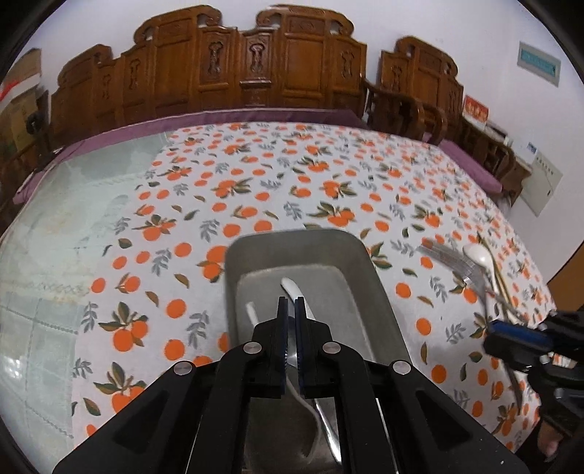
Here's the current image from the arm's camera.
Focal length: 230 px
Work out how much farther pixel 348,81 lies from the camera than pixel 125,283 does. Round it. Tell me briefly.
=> Just about 76 cm.
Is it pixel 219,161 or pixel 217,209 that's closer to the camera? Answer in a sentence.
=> Pixel 217,209 is in front.
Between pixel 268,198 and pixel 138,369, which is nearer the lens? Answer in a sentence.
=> Pixel 138,369 is nearer.
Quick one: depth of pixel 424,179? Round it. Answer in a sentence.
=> It's roughly 42 cm from the lens.
